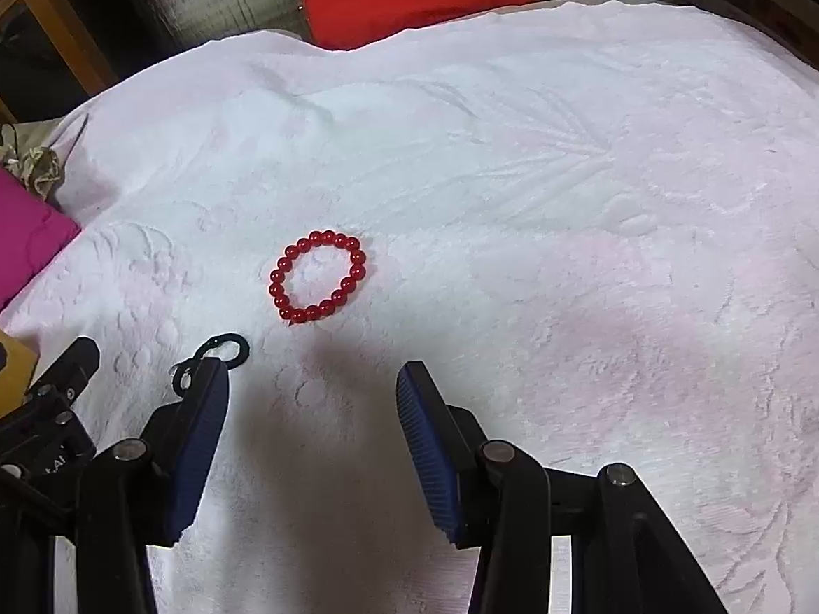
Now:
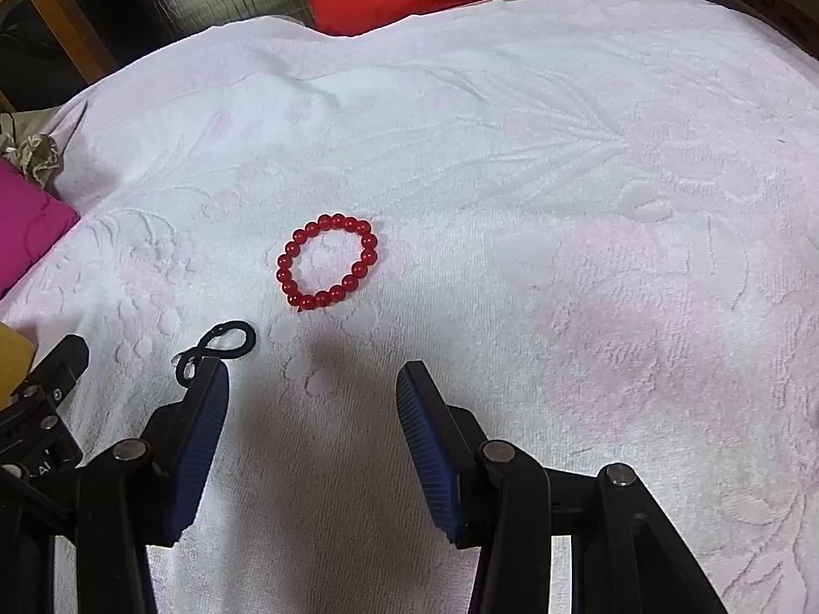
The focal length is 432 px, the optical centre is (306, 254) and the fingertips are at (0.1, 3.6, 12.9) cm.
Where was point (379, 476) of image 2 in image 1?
[365, 482]
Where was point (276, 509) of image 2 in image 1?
[267, 513]
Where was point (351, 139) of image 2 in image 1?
[344, 155]
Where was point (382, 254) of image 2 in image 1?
[371, 269]
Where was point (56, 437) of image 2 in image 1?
[71, 432]
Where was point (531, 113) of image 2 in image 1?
[520, 128]
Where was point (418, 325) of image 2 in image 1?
[404, 338]
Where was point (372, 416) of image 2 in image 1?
[358, 425]
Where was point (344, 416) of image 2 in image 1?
[331, 425]
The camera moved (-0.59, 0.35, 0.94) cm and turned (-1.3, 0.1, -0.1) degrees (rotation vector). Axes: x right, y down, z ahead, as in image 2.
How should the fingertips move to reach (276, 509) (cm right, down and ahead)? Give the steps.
Match in image 1: (267, 513)
Lens distortion: too large to triangulate
Depth by eye ≈ 17.9 cm
Right of the camera ≈ -1.4 cm
Down from the camera ≈ 12.1 cm
From the fingertips = (right, down, depth) − fingertips = (-1.4, 12.1, 17.9) − (0.1, 3.6, 12.9) = (-1.5, 8.5, 5.0) cm
If I closed now, would that point be between the fingertips? no
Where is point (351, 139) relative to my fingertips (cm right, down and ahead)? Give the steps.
Match in image 1: (344, 155)
Lens distortion: small
With the camera's turn undone = (344, 155) rotated by (1.3, -0.1, 0.1) degrees = (344, 145)
Shift in x = 344 − 351 = -7 px, too small to triangulate
Depth by eye ≈ 34.9 cm
Right of the camera ≈ 3.8 cm
Down from the camera ≈ -9.6 cm
From the fingertips = (right, down, depth) − fingertips = (3.8, -9.6, 34.9) − (0.1, 3.6, 12.9) = (3.7, -13.2, 22.0) cm
If I closed now, would that point be between the fingertips? no
